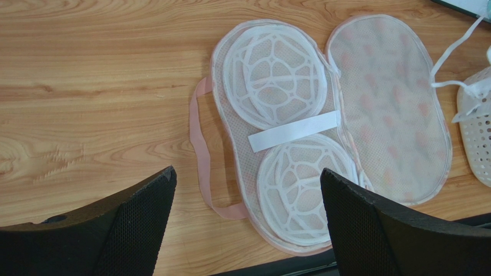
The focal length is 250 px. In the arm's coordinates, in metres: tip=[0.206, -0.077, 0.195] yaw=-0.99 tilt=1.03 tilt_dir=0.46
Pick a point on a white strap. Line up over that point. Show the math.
White strap: pixel (285, 133)
Where the gripper would land: (220, 173)
Offset right in the picture ≈ 0.083 m
Offset up in the picture ≈ 0.055 m
Picture right, in the arm's axes = (cos(yaw), sin(yaw)) = (cos(-0.99), sin(-0.99)) = (0.549, -0.836)
Picture up, in the arm's axes = (-sin(yaw), cos(yaw)) = (0.836, 0.549)
Move = offset right × picture right + offset up × picture up = 0.083 × (0.549, -0.836) + 0.055 × (0.836, 0.549) = (0.092, -0.039) m
New position = tip + move = (0.206, -0.077) + (0.092, -0.039) = (0.298, -0.116) m
Length of the move = √(0.092² + (-0.039)²) = 0.100 m
Lined up already (within 0.02 m)? 0.100 ≥ 0.02, so no
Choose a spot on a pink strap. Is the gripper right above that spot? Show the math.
Pink strap: pixel (234, 212)
Where the gripper would land: (220, 173)
Offset right in the picture ≈ 0.019 m
Offset up in the picture ≈ -0.051 m
Picture right, in the arm's axes = (cos(yaw), sin(yaw)) = (cos(-0.99), sin(-0.99)) = (0.549, -0.836)
Picture up, in the arm's axes = (-sin(yaw), cos(yaw)) = (0.836, 0.549)
Move = offset right × picture right + offset up × picture up = 0.019 × (0.549, -0.836) + (-0.051) × (0.836, 0.549) = (-0.032, -0.044) m
New position = tip + move = (0.206, -0.077) + (-0.032, -0.044) = (0.174, -0.121) m
Length of the move = √((-0.032)² + (-0.044)²) = 0.054 m
Lined up (within 0.02 m)? 0.054 ≥ 0.02, so no
